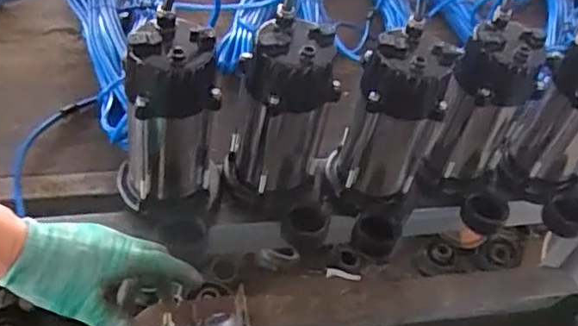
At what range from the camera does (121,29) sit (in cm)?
90.9

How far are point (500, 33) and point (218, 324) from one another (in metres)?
0.438

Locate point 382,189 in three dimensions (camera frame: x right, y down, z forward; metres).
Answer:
(0.116, 0.032, 0.793)

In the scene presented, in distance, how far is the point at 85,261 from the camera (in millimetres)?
555

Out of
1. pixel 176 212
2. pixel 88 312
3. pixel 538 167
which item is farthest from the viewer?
pixel 538 167

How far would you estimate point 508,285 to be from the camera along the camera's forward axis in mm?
777

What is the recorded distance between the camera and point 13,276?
537mm

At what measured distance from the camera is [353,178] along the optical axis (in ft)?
2.532

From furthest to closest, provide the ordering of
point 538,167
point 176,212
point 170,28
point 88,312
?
1. point 538,167
2. point 176,212
3. point 170,28
4. point 88,312

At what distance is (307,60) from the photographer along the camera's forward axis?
63.2cm

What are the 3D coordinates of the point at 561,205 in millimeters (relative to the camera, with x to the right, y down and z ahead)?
(341, 53, 810)

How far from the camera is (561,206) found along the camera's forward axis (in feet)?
2.657

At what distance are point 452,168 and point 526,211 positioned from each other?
16.3 cm

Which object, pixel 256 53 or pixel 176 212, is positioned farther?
pixel 176 212

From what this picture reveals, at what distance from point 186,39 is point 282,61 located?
0.099 m

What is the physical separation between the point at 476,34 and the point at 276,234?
322 mm

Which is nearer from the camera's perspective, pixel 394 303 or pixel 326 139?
pixel 394 303

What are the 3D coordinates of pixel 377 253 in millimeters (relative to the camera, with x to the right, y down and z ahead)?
(101, 103, 737)

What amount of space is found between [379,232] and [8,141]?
18.40 inches

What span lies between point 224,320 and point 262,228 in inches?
5.17

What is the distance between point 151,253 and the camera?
578 mm

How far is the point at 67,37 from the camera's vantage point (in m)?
0.909

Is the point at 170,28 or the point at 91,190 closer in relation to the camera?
the point at 170,28
